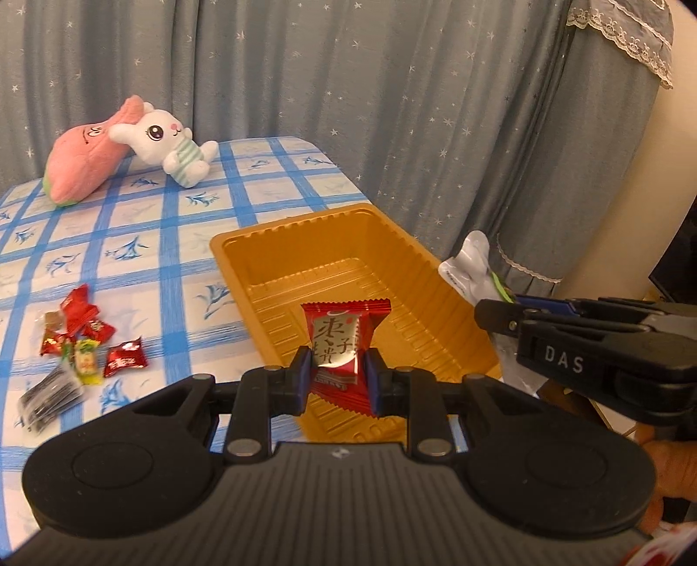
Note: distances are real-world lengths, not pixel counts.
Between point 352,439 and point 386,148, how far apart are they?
94.4 centimetres

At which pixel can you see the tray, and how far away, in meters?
[279,244], 0.357 meters

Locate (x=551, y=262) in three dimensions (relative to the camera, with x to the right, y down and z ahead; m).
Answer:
(0.832, -0.052, 1.085)

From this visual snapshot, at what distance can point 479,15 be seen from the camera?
696 millimetres

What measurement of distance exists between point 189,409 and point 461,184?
1.171 meters

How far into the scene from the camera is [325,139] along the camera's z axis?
2.774 ft

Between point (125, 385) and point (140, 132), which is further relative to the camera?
point (140, 132)

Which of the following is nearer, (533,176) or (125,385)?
(125,385)

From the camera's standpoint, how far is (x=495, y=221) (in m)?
1.360

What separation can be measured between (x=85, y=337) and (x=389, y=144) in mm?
988

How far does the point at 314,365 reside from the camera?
0.461 feet

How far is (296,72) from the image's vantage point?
689mm

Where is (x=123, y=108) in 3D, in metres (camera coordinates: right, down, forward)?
(-0.350, -0.271, 0.390)

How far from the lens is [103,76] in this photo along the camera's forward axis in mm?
506

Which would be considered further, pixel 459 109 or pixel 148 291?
pixel 459 109

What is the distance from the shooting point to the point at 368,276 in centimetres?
40.3

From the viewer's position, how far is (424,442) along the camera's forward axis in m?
0.062

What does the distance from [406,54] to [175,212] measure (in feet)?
2.545
